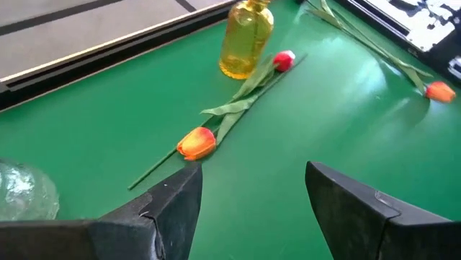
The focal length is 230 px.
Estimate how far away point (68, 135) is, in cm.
27.3
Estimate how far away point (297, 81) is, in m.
0.41
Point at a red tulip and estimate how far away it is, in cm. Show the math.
Location: (284, 59)
Opposite edges: (277, 65), (293, 55)
Span in the image = sqrt((293 - 277)^2 + (65 - 55)^2) = 19 px
Physical span: about 3.3 cm
Distance from the camera = focal length * physical span / span in the image = 230 * 3.3 / 19 = 39.9 cm
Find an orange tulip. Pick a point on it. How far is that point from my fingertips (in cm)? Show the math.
Where the fingertips would meet: at (254, 173), depth: about 11.0 cm
Orange tulip: at (196, 141), depth: about 27.9 cm
Forward = object depth - fingertip depth = 27.9 - 11.0 = 16.9 cm
Right of the fingertips: about -5.4 cm
Down from the fingertips: about -0.8 cm
Distance = sqrt(forward^2 + right^2 + down^2) = sqrt(16.9^2 + (-5.4)^2 + (-0.8)^2) = 17.8 cm
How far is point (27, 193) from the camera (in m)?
0.18
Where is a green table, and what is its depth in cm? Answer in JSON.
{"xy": [108, 123], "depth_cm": 29.2}
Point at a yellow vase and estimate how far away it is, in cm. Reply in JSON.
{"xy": [247, 40], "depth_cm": 32.2}
